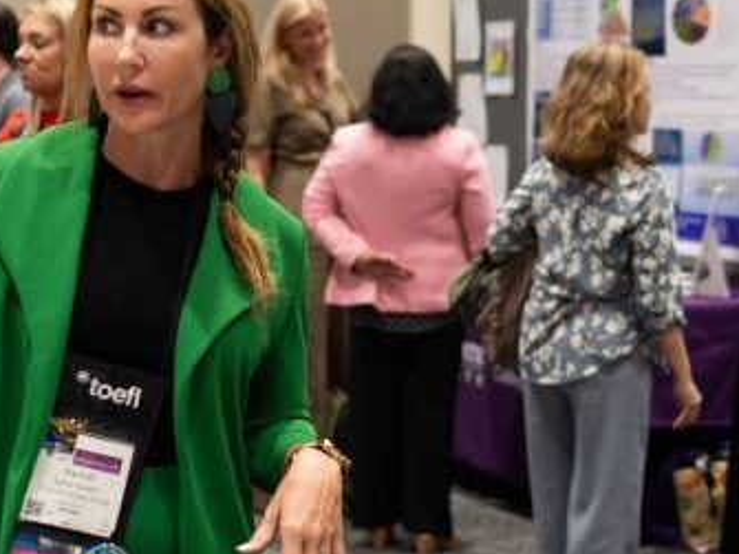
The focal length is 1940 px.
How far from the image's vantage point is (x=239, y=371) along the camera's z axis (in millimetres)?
1992

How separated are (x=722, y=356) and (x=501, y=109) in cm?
177

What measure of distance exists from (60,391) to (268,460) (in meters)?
0.25

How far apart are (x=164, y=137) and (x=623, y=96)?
2.38 meters

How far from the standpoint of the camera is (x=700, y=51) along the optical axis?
590 cm

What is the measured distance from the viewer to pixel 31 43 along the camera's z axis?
4424 millimetres

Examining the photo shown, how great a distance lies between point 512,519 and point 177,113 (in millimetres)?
4171

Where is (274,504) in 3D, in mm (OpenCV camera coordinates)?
(-93, 224, 1914)

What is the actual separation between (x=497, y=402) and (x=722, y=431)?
0.82 meters

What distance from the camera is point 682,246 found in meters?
5.95

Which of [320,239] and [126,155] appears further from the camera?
[320,239]

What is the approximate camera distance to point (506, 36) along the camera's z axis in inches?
269

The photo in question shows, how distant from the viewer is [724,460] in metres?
5.58

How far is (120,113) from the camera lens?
6.48ft

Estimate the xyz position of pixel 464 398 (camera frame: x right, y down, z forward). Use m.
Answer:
(0.31, 0.40, 6.35)

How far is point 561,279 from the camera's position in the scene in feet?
14.2

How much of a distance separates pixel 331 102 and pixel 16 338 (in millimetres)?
3852

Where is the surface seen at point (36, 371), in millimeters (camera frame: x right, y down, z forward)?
(-325, 93, 1906)

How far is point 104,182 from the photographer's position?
6.66 feet

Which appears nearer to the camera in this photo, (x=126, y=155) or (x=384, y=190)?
(x=126, y=155)
